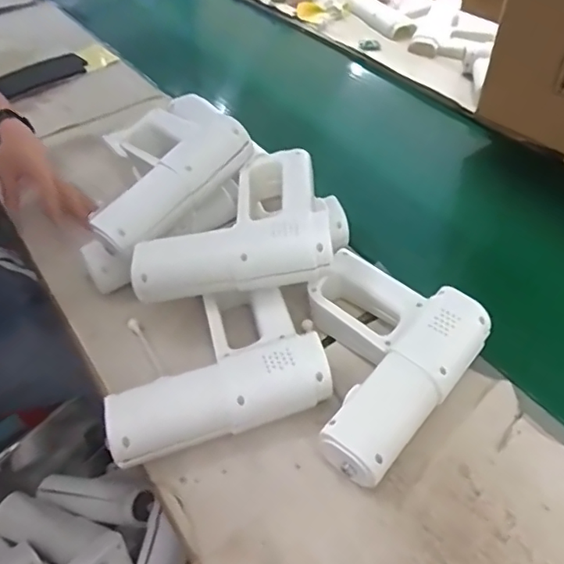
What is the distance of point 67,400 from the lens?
0.941 meters

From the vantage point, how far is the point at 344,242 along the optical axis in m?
0.670

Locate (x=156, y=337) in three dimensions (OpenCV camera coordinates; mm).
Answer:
(-150, 67, 659)

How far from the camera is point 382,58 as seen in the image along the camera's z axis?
113.9cm

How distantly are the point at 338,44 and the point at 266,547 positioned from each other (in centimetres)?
102.5

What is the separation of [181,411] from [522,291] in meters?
0.678

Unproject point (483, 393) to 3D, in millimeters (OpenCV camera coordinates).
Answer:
(199, 110, 543)

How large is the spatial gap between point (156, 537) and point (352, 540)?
43.4 centimetres

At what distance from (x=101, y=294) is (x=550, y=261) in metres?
0.695

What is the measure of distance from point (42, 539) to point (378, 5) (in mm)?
1281

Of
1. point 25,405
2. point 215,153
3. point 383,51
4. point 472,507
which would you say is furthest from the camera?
point 383,51

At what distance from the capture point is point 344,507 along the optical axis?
1.589 feet

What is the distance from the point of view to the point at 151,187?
2.078 feet

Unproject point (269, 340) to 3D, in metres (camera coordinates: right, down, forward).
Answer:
(-0.012, 0.059, 0.553)

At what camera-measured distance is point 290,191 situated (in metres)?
0.622

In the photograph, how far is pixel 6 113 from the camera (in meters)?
0.835

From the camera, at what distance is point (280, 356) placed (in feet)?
1.715

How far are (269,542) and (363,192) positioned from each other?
1026 mm

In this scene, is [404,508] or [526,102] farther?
[526,102]

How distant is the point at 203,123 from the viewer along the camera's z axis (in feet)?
2.150

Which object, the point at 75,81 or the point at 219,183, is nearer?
the point at 219,183

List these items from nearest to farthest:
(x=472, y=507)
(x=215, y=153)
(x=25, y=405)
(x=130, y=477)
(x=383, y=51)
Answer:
(x=472, y=507) < (x=215, y=153) < (x=25, y=405) < (x=130, y=477) < (x=383, y=51)
